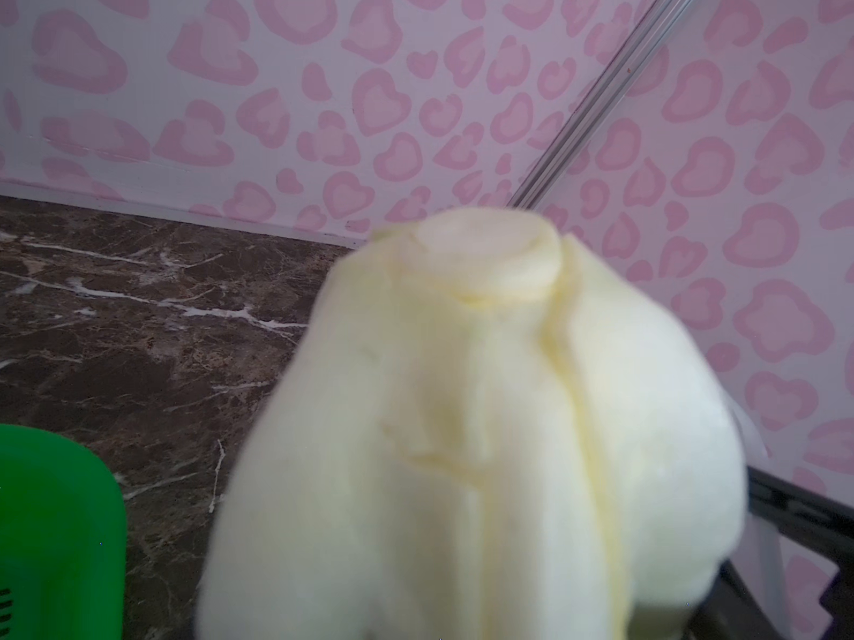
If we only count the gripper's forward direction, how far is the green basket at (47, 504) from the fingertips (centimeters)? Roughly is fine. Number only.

7

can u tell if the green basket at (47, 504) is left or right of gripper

left

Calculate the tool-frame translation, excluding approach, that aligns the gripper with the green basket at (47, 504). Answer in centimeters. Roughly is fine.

left 22; down 8

